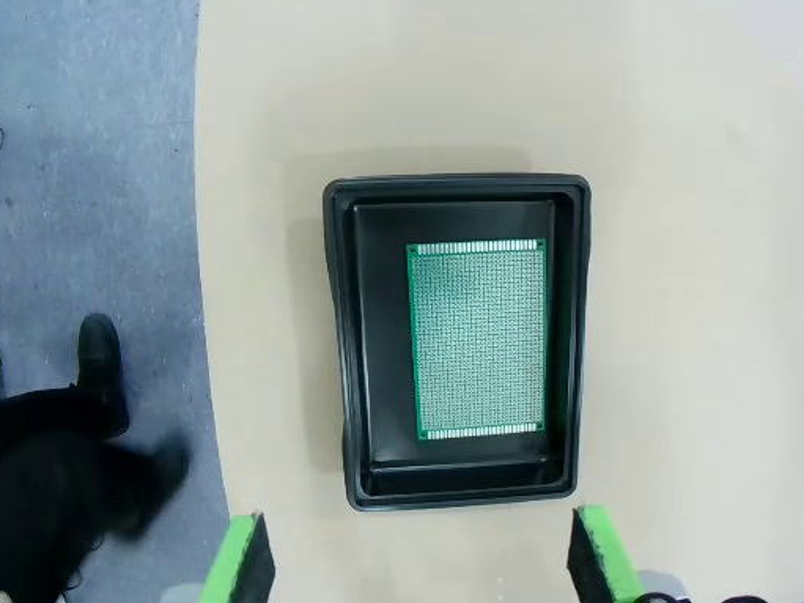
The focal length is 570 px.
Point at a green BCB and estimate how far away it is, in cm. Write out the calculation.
Location: (479, 339)
Opposite edges: (476, 242), (486, 435)
Size in the image = √((486 − 476)² + (435 − 242)²) = 193 px
Physical size ≈ 11.8 cm
Distance = focal length × physical size ÷ size in the image = 570 × 11.8 ÷ 193 = 34.8 cm
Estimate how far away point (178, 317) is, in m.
1.183
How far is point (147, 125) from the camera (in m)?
1.056
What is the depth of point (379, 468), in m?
0.346
